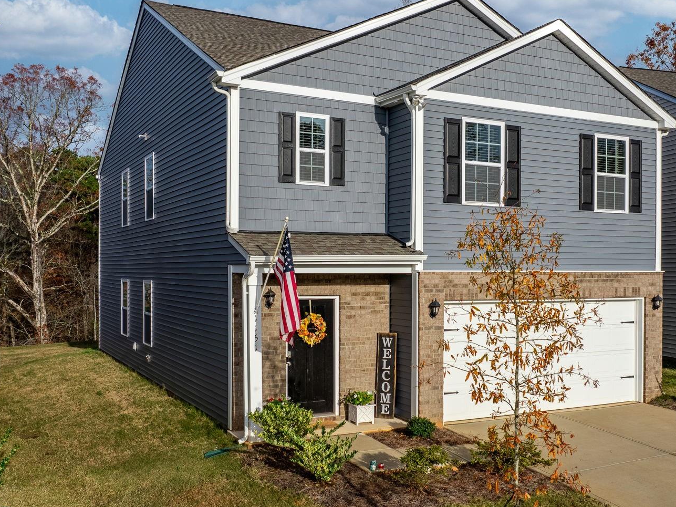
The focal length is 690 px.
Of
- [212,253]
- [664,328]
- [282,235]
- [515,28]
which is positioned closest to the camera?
[282,235]

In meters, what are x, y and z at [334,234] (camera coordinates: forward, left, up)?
(12.30, 0.05, 0.34)

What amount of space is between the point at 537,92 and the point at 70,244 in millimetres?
23186

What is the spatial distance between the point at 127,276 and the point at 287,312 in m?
9.85

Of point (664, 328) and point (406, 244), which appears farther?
point (664, 328)

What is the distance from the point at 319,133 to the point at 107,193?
35.1 feet

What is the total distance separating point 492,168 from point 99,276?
46.4ft

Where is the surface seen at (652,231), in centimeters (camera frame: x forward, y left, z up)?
(1410, -655, 45)

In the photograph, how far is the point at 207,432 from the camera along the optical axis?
37.8ft

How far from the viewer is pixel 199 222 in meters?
13.0

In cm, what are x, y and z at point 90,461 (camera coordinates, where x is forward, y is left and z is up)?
(1039, 364, -306)

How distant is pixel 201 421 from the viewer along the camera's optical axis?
1215cm

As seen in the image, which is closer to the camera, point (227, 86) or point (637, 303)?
point (227, 86)

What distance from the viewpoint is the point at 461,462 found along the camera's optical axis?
31.5 feet

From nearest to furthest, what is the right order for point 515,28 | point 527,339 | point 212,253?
point 527,339
point 212,253
point 515,28

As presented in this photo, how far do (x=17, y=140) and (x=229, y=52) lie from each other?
62.8 ft

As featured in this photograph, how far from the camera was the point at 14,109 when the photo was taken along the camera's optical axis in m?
28.2

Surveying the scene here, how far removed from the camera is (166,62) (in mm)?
15049

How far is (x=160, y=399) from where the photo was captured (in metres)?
14.0

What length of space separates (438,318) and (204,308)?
423cm

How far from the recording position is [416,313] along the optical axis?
1174cm

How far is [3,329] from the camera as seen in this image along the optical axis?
29.7 m

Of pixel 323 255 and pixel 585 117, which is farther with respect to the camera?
pixel 585 117
